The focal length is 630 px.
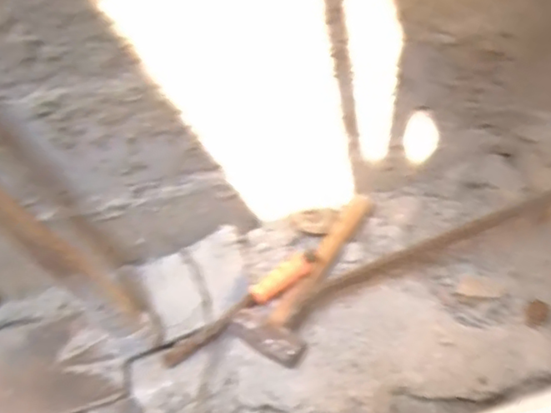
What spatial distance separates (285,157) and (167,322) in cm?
56.5

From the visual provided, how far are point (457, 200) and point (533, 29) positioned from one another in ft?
0.962

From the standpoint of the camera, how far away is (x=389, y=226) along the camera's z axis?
0.965 meters

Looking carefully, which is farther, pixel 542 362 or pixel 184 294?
pixel 184 294

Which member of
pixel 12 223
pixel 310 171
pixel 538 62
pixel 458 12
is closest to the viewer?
pixel 12 223

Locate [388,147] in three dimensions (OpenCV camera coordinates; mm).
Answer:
(177, -93, 981)

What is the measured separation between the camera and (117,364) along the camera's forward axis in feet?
3.009

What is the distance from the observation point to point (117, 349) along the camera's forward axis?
927 millimetres

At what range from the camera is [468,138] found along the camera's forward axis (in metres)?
1.036

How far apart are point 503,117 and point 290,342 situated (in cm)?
50.5

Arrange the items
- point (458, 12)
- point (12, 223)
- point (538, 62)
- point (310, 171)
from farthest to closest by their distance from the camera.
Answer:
point (310, 171) > point (538, 62) > point (458, 12) > point (12, 223)

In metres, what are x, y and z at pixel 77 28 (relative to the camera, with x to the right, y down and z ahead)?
(-0.222, -0.200, 0.714)

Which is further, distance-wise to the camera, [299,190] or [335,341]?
[299,190]

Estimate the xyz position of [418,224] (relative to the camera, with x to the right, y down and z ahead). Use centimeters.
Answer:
(22.5, 2.8, 97.4)

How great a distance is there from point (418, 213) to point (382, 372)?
0.881 ft

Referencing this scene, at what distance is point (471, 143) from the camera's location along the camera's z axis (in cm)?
103.9

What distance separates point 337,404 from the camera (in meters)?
0.839

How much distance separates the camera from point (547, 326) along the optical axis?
0.900 meters

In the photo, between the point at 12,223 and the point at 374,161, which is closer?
the point at 12,223

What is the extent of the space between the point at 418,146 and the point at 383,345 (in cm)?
32.5

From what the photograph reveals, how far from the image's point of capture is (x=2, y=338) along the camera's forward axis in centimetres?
94.3

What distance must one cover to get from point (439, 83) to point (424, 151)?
0.418 ft

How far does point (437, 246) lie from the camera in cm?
92.6
